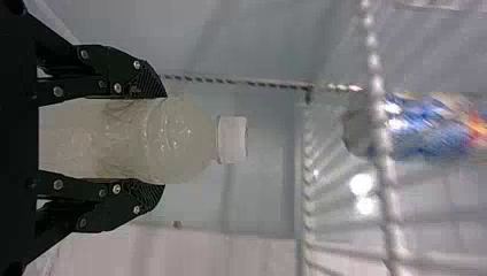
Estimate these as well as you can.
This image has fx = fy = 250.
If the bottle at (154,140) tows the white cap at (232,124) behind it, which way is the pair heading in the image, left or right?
Left
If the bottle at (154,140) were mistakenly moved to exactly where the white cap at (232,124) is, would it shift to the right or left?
Right
